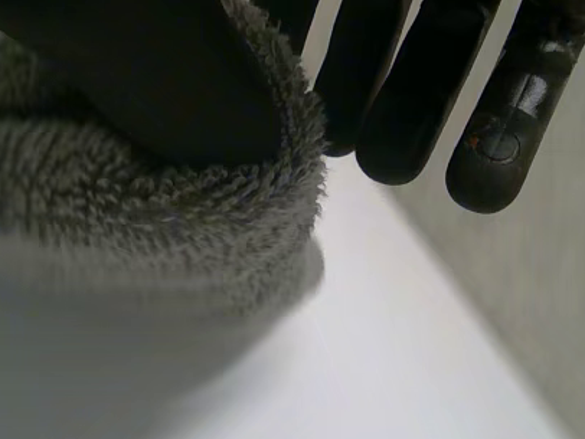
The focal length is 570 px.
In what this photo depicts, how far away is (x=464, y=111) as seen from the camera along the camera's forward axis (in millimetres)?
613

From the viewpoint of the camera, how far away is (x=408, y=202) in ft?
2.141

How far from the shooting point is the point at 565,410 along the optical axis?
2.007ft

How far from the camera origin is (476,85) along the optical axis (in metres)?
0.602

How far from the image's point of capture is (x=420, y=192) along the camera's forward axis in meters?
0.645
